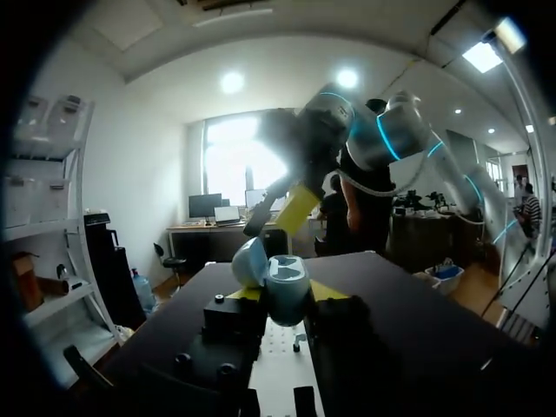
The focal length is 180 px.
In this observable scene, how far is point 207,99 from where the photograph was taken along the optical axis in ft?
6.863

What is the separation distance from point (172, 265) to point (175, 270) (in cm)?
44.3

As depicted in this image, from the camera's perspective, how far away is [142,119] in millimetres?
1533

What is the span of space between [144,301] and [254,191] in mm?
1920

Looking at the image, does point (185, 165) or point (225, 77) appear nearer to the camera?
point (225, 77)

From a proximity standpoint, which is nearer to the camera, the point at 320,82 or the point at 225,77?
the point at 225,77

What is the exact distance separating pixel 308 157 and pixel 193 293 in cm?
45.8

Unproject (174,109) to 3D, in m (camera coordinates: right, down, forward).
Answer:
(-1.708, -1.579, 2.070)

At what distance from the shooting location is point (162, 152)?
2054mm

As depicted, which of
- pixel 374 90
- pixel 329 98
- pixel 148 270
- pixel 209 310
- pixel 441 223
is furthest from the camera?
pixel 374 90

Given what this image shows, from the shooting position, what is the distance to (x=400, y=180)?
2.372 m

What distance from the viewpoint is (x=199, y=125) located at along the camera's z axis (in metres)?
2.724

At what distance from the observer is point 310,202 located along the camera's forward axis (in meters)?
0.155

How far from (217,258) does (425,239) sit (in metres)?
2.693

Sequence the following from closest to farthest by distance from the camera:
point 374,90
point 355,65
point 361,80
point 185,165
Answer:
point 355,65 → point 361,80 → point 374,90 → point 185,165

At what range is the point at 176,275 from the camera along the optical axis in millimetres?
1916

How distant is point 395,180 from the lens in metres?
2.388

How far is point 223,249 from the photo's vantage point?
8.480 feet

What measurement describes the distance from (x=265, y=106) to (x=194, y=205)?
1.913 metres

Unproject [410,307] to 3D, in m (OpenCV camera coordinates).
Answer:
(0.258, 0.198, 0.276)

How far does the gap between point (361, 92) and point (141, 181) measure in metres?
3.233

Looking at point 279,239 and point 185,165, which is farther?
point 185,165

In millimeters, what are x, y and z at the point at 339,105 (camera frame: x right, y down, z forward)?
(88, -179, 259)
